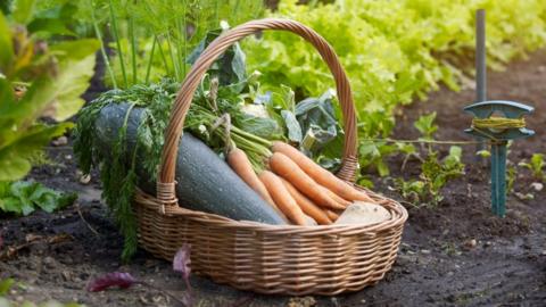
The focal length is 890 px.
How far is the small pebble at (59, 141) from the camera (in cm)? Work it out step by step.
Endpoints: (51, 143), (67, 139)
True size ≈ 9.5 cm
Apparent size = √((67 - 51)² + (143 - 139)²) = 16 px
Distance from the camera = focal length × true size / apparent size = 890 × 9.5 / 16 = 528.4 cm
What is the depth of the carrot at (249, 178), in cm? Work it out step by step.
Endpoints: (238, 148), (276, 209)
True size ≈ 24.8 cm
Apparent size = √((276 - 238)² + (209 - 148)²) = 72 px
Distance from the camera = focal length × true size / apparent size = 890 × 24.8 / 72 = 306.6 cm
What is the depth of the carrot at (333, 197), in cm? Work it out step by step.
Endpoints: (319, 186), (349, 204)
True size ≈ 12.4 cm
Apparent size = √((349 - 319)² + (204 - 186)²) = 35 px
Distance from the camera = focal length × true size / apparent size = 890 × 12.4 / 35 = 315.3 cm
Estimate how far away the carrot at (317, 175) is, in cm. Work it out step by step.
Endpoints: (273, 142), (364, 201)
True size ≈ 39.5 cm
Apparent size = √((364 - 273)² + (201 - 142)²) = 108 px
Distance from the camera = focal length × true size / apparent size = 890 × 39.5 / 108 = 325.5 cm
